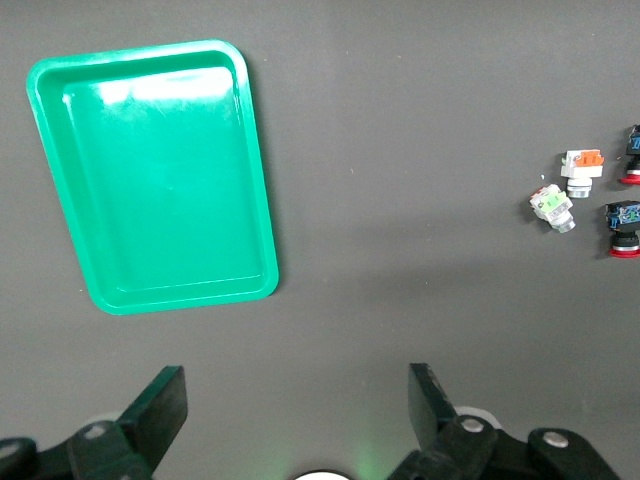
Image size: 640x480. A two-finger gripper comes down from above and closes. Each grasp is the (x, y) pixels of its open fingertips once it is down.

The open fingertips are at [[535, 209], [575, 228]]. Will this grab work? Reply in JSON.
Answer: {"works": false, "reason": "finger_hits_object"}

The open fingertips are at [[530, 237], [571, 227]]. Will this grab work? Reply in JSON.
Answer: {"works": false, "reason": "slips"}

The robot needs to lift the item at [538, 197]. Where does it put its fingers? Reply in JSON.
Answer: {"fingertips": [[532, 186], [560, 234]]}

